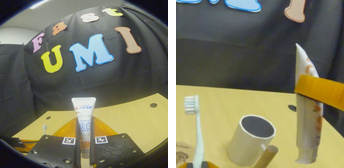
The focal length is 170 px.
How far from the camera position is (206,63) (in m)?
0.747

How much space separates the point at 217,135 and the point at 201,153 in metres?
0.285

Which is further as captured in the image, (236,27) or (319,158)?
(236,27)

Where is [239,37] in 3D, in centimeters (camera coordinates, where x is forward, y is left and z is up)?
(76.9, 9.0, 25.8)

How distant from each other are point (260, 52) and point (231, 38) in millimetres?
180

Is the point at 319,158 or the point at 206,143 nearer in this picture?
the point at 206,143

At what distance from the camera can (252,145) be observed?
31.7 centimetres

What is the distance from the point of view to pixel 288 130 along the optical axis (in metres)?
0.549

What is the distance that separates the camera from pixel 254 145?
31.8cm

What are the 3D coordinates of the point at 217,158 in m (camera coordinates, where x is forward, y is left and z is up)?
(0.333, 0.088, -0.198)

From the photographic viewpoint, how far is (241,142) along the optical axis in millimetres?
322

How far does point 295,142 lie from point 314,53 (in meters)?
0.734

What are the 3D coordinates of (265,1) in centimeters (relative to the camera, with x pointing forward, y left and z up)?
(75.1, -7.4, 47.9)

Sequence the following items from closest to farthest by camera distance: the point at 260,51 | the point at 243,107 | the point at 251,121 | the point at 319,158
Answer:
the point at 251,121 → the point at 319,158 → the point at 243,107 → the point at 260,51

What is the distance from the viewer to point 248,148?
32.2cm

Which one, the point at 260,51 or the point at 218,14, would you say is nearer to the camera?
the point at 218,14

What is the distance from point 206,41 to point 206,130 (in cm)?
48.4

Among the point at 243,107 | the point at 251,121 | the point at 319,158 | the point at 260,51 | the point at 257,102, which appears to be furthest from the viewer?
the point at 260,51

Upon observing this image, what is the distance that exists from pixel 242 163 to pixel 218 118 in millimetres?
205

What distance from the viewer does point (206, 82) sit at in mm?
784

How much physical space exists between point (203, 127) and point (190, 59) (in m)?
0.428

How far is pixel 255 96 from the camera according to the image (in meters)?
0.747

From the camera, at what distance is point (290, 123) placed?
1.987ft
